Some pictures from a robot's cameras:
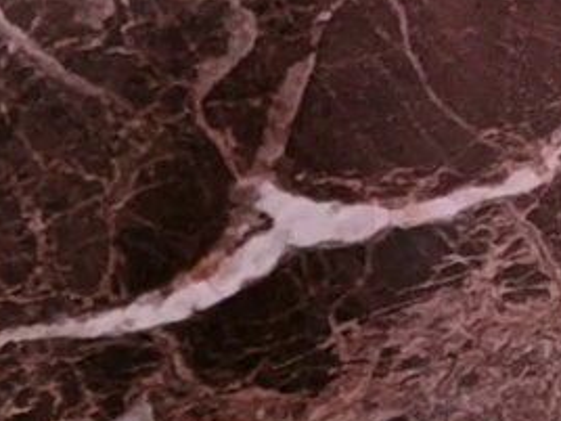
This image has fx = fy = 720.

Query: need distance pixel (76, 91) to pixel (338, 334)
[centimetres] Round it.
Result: 5 centimetres
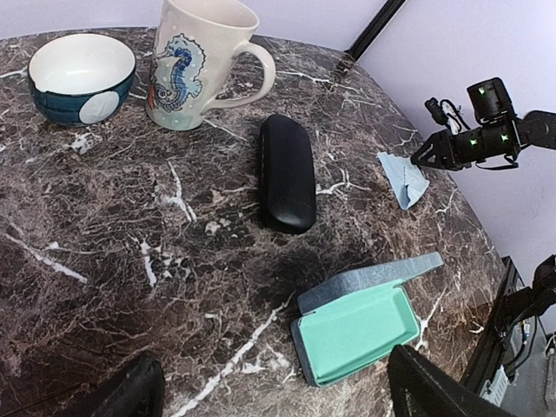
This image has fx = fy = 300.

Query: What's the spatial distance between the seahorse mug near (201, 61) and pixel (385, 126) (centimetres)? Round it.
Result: 45 centimetres
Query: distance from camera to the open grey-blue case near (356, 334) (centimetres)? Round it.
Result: 28 centimetres
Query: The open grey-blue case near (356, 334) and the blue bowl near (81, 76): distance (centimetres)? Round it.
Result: 40 centimetres
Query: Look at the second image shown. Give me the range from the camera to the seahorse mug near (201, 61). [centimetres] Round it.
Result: 24 centimetres
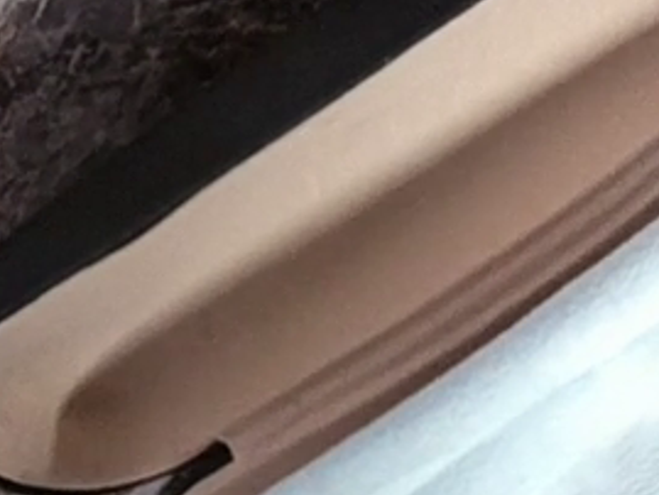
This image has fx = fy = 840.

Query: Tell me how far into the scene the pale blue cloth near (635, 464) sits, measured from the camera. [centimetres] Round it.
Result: 11 centimetres
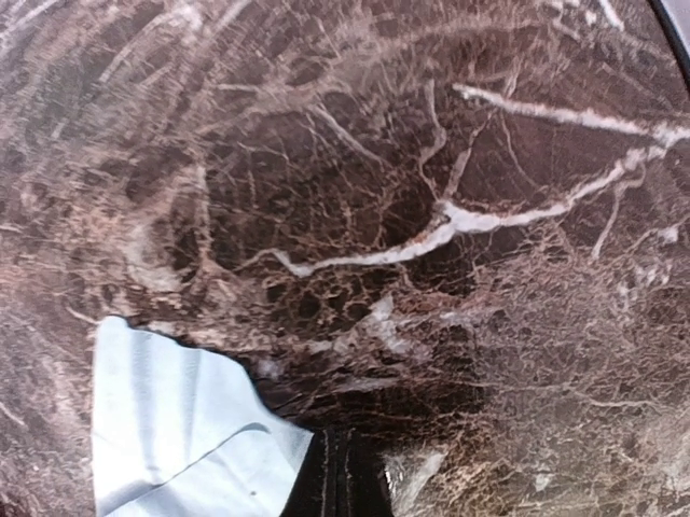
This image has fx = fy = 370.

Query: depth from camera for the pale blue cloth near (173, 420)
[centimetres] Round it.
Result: 13 centimetres
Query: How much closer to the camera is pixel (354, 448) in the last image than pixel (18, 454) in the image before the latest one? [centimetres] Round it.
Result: 2 centimetres
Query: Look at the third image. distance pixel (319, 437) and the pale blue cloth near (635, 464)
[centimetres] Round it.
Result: 5 centimetres
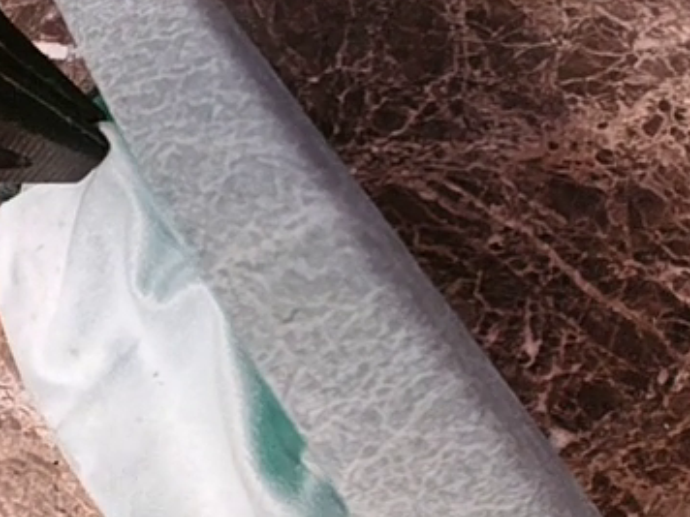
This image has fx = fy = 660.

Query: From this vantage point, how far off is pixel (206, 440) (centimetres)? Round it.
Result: 14 centimetres
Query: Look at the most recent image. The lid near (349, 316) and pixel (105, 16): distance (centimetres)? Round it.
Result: 5 centimetres
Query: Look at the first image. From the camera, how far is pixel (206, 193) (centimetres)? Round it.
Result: 10 centimetres
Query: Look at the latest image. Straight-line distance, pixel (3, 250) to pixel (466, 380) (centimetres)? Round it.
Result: 15 centimetres
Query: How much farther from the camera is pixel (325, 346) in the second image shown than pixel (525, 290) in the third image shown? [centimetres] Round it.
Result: 13 centimetres
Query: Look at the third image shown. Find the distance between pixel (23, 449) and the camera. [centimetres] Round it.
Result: 10 centimetres
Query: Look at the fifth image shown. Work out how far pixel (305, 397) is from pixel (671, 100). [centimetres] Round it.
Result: 12 centimetres
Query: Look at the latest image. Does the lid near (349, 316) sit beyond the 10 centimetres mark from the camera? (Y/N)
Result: N
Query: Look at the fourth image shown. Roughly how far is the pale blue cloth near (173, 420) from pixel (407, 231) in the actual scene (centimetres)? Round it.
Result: 11 centimetres
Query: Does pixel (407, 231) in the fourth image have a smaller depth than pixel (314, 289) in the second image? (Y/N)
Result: Y
